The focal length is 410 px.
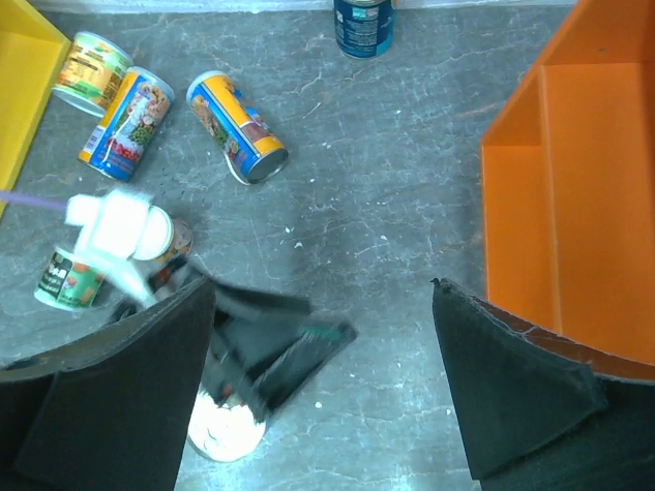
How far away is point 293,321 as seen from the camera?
0.249m

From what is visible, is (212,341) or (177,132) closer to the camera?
(212,341)

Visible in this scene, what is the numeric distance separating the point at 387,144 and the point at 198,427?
409mm

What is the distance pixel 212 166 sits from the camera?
0.561 m

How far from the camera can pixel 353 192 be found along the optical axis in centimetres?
53.9

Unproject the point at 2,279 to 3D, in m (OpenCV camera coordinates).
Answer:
(-0.454, 0.048, 0.557)

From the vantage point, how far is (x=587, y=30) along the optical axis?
1.010 feet

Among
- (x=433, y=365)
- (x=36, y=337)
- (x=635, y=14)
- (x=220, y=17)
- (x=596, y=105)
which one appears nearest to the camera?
(x=635, y=14)

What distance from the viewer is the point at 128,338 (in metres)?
0.091

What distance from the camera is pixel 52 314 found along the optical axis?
21.39 inches

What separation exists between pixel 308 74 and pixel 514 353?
21.97 inches

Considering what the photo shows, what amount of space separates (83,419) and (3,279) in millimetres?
636

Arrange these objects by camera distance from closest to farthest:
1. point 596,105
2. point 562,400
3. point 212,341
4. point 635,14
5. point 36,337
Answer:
point 562,400
point 212,341
point 635,14
point 596,105
point 36,337

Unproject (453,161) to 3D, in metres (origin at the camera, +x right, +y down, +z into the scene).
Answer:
(0.168, -0.111, 0.536)

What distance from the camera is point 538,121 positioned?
0.449 metres

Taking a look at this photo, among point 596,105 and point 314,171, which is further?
point 314,171

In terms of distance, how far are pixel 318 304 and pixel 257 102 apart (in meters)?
0.296

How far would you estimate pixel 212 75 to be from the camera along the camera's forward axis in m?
0.514

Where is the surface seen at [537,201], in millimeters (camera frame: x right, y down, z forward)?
(264, -56, 505)

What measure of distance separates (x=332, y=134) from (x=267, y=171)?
0.341ft

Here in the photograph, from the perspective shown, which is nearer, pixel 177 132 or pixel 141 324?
pixel 141 324

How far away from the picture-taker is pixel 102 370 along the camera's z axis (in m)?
0.077

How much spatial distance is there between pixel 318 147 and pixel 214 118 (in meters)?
0.140
